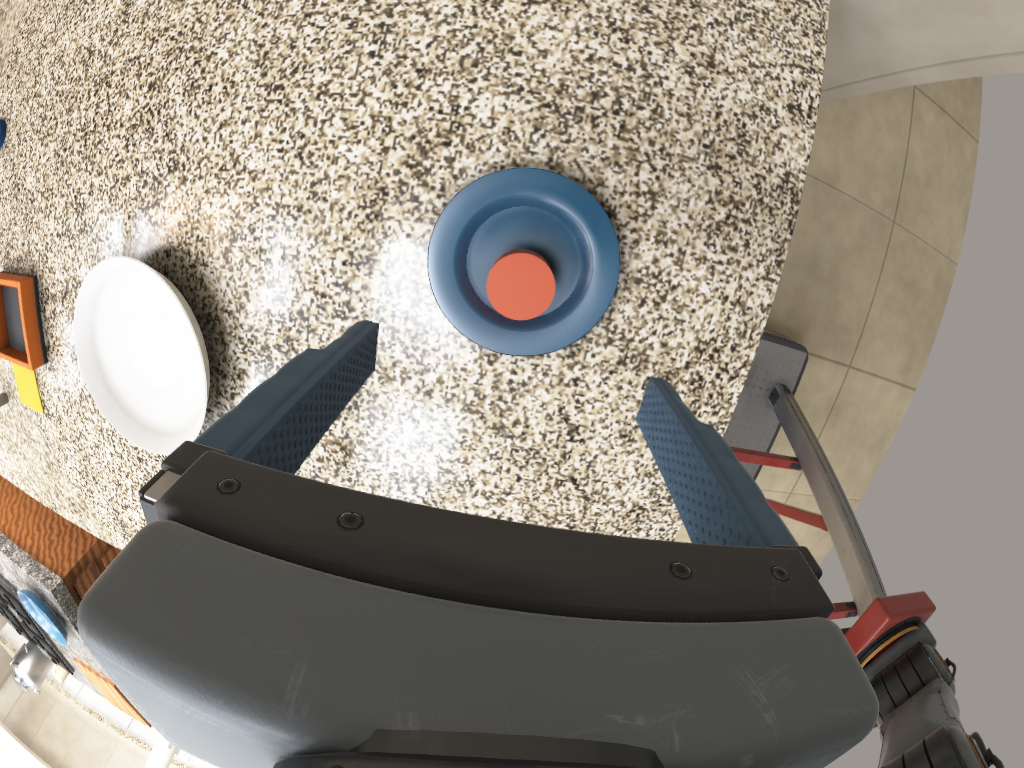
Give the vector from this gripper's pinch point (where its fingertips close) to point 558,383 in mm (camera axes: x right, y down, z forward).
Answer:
(48, 5, 255)

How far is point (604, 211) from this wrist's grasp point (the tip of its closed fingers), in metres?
0.24

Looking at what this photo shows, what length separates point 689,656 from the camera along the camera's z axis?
0.177 feet

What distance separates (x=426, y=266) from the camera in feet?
1.37

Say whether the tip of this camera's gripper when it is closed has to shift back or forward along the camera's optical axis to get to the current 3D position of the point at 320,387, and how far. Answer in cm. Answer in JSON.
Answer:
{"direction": "back", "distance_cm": 7.0}

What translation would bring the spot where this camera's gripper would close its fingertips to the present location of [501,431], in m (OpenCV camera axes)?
(-0.011, 0.057, 0.278)

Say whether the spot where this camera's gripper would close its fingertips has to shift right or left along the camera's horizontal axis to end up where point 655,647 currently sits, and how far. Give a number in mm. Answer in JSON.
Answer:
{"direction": "right", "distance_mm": 21}

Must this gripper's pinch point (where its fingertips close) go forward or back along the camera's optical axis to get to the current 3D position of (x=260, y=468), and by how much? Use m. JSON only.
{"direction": "back", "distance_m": 0.133}

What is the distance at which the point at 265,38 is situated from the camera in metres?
0.32

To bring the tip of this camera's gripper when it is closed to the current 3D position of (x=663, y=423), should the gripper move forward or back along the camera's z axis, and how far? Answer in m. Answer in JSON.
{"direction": "back", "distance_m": 0.029}

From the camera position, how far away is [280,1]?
302 mm

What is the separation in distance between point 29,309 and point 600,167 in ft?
2.77

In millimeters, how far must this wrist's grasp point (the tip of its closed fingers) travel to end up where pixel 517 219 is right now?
237

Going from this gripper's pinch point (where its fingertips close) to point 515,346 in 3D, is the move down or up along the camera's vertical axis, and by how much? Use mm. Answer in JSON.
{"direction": "up", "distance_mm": 31}

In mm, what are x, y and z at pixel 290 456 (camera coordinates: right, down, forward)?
(-65, 21, 120)

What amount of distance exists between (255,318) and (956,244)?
2.36 m

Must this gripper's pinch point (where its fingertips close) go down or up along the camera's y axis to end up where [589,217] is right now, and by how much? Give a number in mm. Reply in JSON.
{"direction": "up", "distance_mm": 146}

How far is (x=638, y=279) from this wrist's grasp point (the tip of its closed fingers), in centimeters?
26.2

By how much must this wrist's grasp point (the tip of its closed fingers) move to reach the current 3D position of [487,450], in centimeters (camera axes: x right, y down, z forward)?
(-2.7, 7.9, 28.8)

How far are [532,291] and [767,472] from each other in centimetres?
164.8
